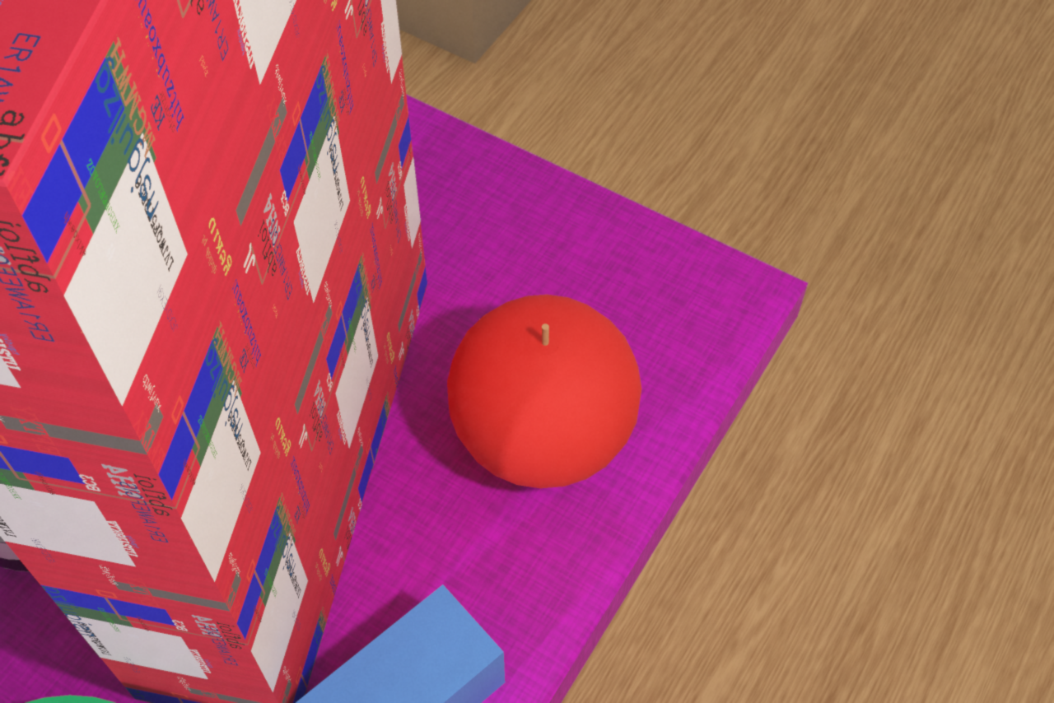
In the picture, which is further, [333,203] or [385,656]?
[385,656]

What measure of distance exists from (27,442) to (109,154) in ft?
0.271

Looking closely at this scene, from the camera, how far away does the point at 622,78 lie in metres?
1.837

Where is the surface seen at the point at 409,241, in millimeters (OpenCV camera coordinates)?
(-46, -43, 506)

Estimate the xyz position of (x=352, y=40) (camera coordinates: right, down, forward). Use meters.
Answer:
(-0.051, -0.091, 0.380)

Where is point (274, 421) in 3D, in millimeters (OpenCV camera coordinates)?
(-72, 20, 367)

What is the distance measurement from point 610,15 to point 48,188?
5.791ft

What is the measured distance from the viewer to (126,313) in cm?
25.6

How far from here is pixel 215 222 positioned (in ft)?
0.968

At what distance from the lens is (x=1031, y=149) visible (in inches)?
69.49

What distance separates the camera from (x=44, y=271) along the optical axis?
223 millimetres

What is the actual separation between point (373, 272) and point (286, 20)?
14.6 centimetres

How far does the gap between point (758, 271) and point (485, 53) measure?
1.371 meters

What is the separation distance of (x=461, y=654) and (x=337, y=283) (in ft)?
0.434

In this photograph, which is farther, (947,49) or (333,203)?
(947,49)

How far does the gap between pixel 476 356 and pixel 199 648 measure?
14.2 cm

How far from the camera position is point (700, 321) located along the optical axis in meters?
0.547

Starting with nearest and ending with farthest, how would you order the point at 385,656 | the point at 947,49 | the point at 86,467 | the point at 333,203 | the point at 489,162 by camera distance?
the point at 86,467
the point at 333,203
the point at 385,656
the point at 489,162
the point at 947,49

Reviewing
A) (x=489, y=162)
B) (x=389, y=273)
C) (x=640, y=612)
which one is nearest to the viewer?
(x=389, y=273)

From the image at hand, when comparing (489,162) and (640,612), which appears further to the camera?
(640,612)

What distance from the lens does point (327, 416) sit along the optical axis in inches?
16.73

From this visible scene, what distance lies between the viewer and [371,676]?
43.2cm

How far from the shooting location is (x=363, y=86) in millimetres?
401
